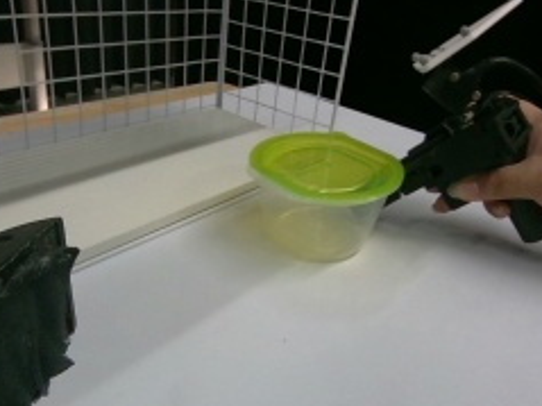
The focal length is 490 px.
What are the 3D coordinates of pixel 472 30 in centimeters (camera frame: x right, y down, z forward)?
(13.3, -11.4, 33.1)

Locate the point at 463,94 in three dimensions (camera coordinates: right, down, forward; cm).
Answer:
(13.2, -7.4, 34.0)

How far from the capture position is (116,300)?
28.3 cm

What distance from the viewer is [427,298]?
1.070ft

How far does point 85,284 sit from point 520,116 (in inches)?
11.88

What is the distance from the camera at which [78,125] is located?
47.4 centimetres

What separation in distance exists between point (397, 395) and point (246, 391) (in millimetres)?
78

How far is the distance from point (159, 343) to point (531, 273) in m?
0.281

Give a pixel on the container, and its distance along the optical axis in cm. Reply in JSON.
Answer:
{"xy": [318, 193], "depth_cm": 31.8}

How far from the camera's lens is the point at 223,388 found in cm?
23.6

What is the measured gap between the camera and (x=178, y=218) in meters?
0.362

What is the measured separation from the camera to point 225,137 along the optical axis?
498 millimetres

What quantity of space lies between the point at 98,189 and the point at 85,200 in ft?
0.067

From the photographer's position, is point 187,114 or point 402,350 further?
point 187,114

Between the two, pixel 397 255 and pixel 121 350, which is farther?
pixel 397 255

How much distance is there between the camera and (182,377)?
24.0 cm

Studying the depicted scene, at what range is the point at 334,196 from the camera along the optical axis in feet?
1.042

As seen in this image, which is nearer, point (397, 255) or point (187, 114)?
point (397, 255)
